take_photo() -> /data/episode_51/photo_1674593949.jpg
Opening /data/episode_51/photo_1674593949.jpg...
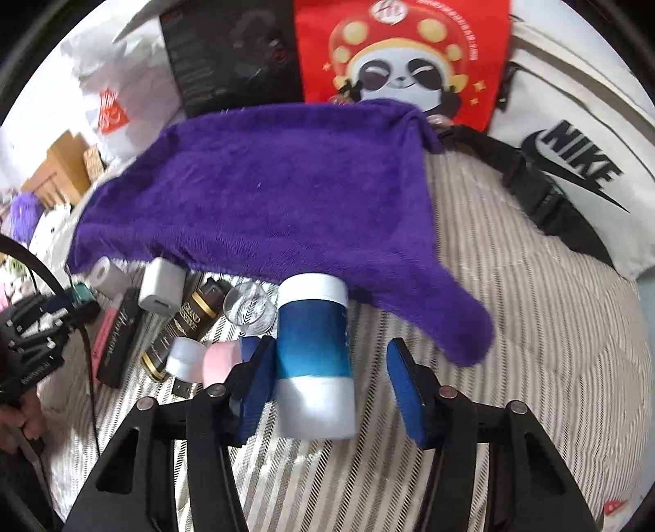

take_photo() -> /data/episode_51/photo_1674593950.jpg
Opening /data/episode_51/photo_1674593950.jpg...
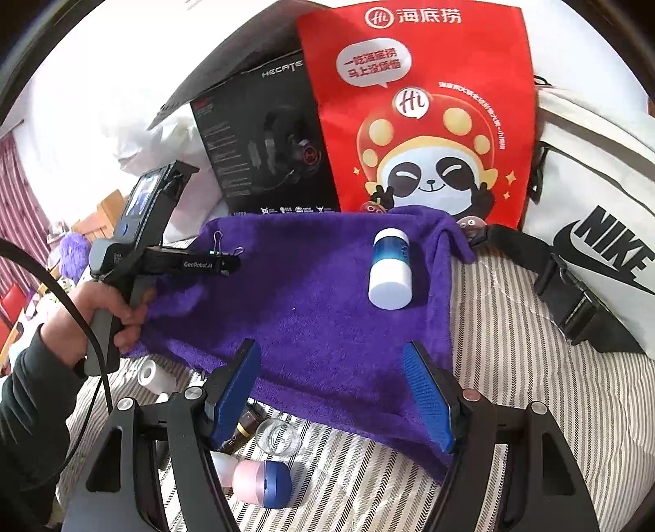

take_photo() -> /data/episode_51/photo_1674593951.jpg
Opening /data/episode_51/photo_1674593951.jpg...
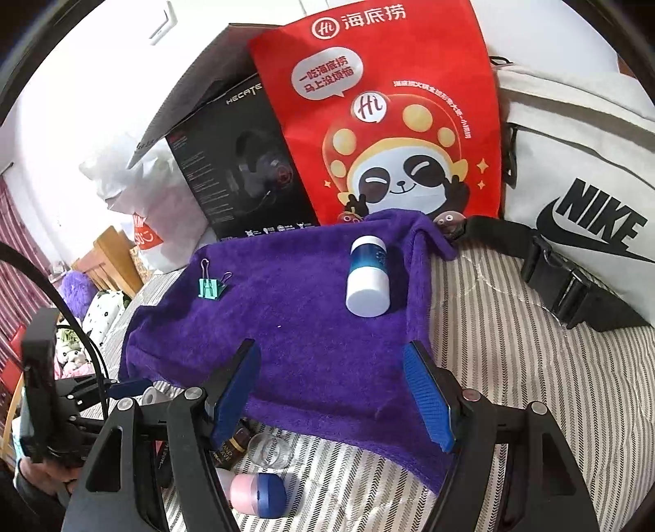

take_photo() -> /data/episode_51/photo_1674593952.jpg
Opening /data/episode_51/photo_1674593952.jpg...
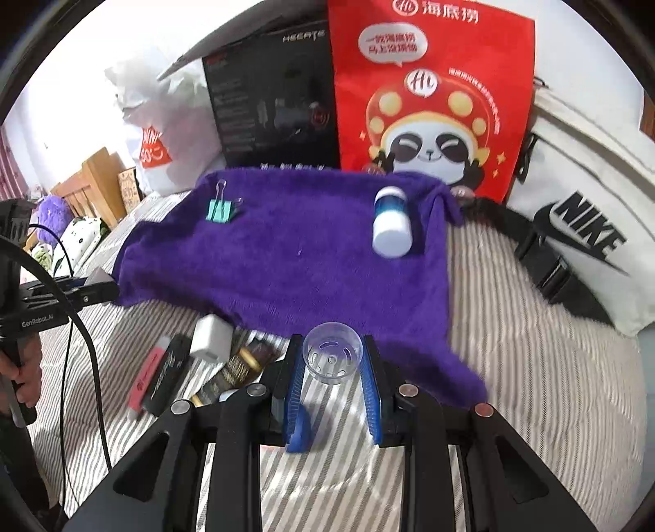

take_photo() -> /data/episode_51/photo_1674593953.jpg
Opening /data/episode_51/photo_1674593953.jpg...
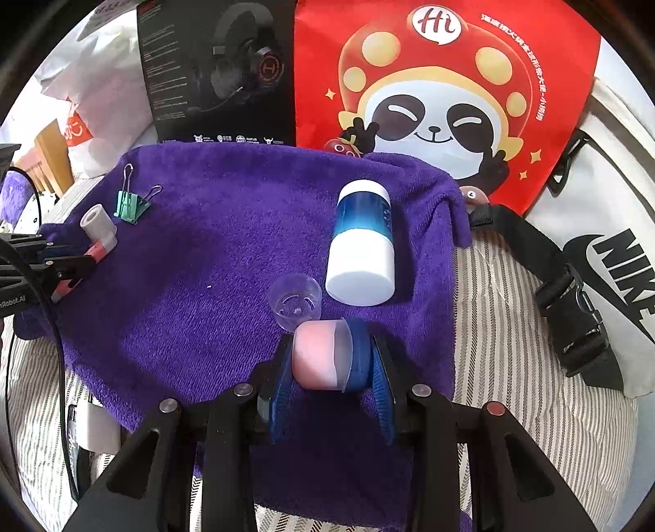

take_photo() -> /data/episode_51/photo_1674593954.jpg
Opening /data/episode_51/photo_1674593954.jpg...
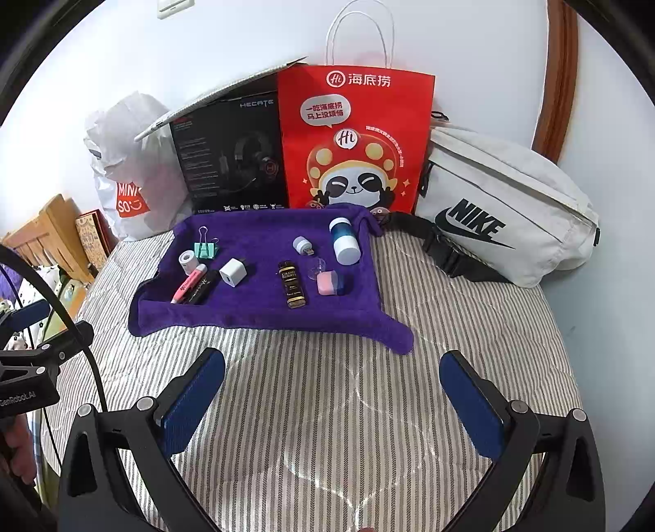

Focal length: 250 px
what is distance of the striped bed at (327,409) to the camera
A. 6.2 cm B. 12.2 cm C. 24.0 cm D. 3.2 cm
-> C. 24.0 cm
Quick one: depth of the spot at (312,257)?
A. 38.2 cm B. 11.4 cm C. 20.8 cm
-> A. 38.2 cm
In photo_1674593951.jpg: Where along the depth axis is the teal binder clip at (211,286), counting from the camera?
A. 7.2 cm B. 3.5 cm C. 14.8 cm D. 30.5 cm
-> D. 30.5 cm
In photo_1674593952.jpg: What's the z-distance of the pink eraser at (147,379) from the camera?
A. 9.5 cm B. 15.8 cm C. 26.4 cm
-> B. 15.8 cm
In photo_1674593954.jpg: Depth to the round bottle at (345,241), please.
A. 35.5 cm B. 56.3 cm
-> A. 35.5 cm
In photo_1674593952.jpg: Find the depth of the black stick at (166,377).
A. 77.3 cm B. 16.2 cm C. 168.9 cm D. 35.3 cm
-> B. 16.2 cm
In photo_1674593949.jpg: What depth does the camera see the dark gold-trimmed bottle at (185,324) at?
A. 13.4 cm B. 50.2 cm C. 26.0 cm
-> A. 13.4 cm
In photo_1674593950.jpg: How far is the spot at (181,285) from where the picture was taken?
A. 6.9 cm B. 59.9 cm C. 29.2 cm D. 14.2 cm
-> C. 29.2 cm
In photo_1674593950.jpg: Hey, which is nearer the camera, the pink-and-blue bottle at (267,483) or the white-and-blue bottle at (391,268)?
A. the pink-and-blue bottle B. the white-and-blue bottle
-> A. the pink-and-blue bottle
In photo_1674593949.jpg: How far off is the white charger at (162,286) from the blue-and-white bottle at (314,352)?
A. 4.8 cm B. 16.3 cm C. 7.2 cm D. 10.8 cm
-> D. 10.8 cm
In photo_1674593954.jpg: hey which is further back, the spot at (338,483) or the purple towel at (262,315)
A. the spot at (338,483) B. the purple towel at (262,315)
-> B. the purple towel at (262,315)
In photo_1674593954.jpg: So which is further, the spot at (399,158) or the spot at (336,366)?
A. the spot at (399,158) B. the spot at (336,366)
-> A. the spot at (399,158)
